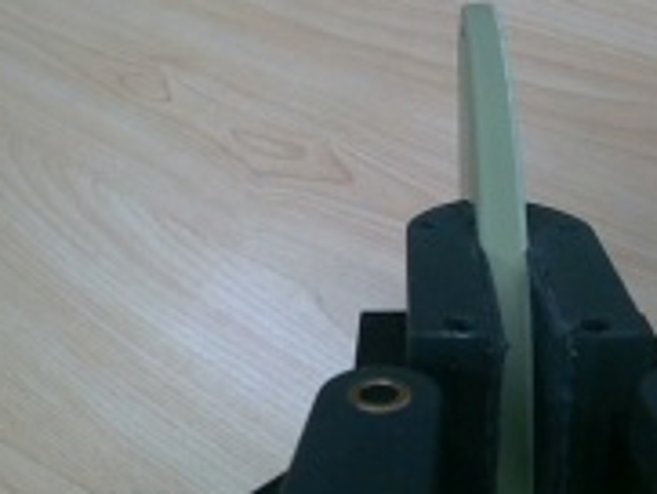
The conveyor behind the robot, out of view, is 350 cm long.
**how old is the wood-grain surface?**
Can't tell its age from the photo.

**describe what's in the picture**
A black gripper holds a thin, pale green flat object edge-on above a light wood-grain surface.

**Let me know the depth of the spot at (419, 16). Use mm.**
354 mm

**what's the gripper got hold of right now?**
a thin pale green flat object

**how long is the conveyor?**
350 cm

